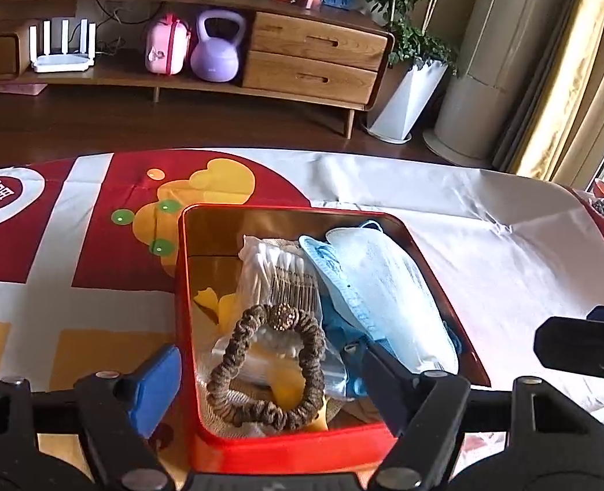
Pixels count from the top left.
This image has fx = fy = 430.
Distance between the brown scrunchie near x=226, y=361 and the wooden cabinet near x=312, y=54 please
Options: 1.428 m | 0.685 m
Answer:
1.428 m
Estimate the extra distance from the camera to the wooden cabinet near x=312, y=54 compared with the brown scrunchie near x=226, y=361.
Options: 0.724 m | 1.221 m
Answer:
1.221 m
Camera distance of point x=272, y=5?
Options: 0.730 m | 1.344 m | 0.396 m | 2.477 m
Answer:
1.344 m
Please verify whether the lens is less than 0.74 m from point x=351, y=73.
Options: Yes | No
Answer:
No
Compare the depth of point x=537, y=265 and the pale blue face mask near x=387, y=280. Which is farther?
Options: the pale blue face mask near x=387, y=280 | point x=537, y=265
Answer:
point x=537, y=265
